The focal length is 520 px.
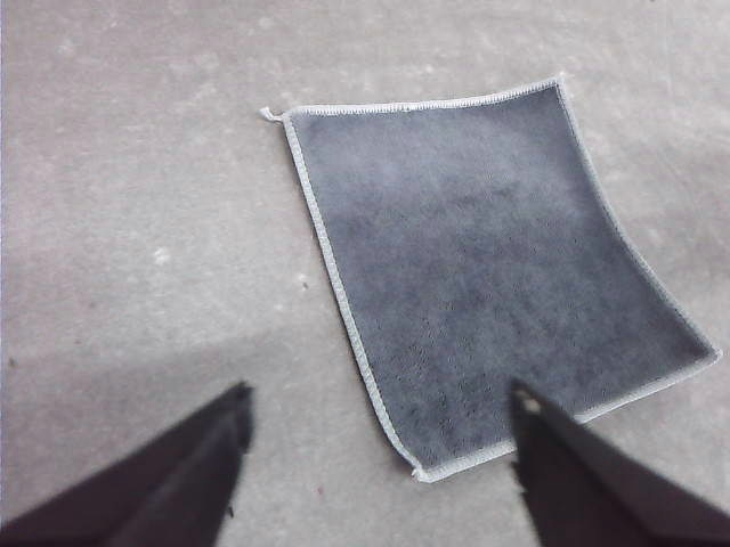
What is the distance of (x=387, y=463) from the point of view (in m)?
0.275

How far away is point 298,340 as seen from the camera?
0.290 meters

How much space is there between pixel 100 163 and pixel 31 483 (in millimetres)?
172

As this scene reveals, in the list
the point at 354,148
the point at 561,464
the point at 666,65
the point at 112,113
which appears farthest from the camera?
the point at 666,65

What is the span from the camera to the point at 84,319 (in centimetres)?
26.2

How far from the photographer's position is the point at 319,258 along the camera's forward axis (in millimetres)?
316

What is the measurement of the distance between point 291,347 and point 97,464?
0.343ft

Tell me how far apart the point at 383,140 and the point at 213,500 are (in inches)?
12.07

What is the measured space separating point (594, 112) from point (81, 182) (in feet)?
1.337

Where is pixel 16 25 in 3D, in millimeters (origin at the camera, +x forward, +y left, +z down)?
(321, 226, -154)

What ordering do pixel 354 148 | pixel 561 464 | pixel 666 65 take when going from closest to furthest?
pixel 561 464 → pixel 354 148 → pixel 666 65

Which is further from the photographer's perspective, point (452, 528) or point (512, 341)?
point (512, 341)

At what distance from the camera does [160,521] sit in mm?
82

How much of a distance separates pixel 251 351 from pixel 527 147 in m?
0.272

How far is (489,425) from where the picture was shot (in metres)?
0.296

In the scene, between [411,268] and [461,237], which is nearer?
[411,268]

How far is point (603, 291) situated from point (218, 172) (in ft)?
0.905

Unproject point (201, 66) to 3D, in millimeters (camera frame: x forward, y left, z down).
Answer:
(351, 120, -139)

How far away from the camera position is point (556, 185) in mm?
407

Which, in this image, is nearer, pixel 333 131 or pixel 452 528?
pixel 452 528

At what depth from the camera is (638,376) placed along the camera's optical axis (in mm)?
349

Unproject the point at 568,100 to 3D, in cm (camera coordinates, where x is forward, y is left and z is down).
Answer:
(45.5, -16.5, -15.0)

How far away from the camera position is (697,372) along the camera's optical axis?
36.8 cm
